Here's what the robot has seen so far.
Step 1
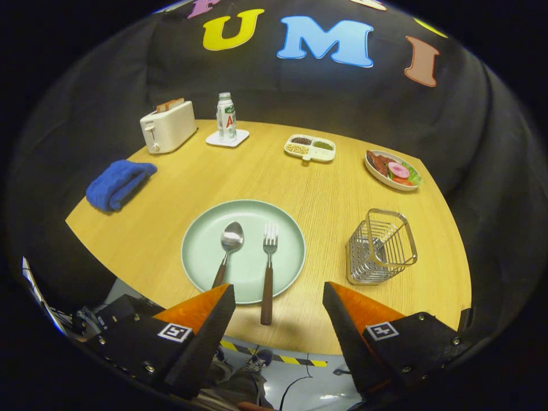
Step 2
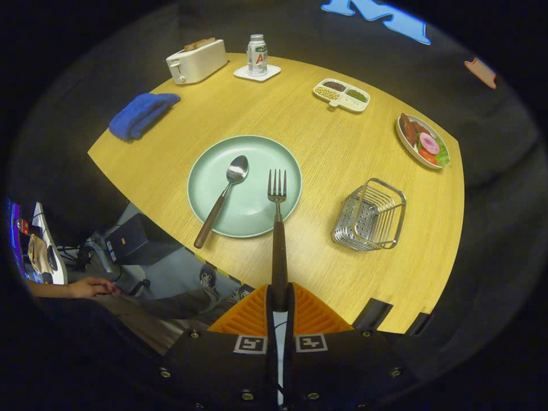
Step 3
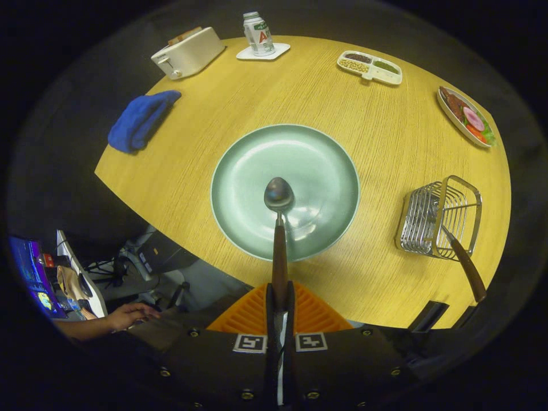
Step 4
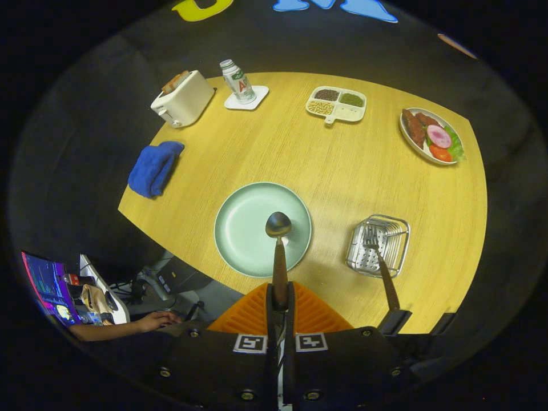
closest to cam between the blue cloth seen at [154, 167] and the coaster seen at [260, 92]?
blue cloth
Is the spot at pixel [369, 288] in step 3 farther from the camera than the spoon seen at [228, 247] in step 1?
no
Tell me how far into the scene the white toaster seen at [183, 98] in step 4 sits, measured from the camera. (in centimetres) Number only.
47.0
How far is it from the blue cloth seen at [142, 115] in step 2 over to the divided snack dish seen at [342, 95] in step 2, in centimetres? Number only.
56.7
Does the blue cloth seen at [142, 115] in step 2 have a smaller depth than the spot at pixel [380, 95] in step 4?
yes
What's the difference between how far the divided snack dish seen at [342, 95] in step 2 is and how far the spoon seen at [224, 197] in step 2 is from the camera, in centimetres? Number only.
12.6
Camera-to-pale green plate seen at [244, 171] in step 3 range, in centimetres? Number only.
28.6
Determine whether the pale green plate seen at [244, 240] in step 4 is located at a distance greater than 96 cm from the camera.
no
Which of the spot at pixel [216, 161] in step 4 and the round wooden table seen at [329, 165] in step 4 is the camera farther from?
spot at pixel [216, 161] in step 4
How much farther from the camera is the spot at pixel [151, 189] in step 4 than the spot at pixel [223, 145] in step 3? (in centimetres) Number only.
15.2
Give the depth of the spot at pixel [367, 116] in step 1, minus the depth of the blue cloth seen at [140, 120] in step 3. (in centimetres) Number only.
32.2
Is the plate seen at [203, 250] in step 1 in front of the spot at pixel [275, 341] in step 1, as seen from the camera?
no
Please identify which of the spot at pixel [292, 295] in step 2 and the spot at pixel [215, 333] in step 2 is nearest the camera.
spot at pixel [215, 333] in step 2
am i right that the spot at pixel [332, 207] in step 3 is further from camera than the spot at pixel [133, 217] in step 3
no
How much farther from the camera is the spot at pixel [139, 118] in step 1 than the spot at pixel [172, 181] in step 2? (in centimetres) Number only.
58.0
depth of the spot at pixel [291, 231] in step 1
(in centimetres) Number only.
32.6
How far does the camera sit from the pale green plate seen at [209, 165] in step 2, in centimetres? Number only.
35.3
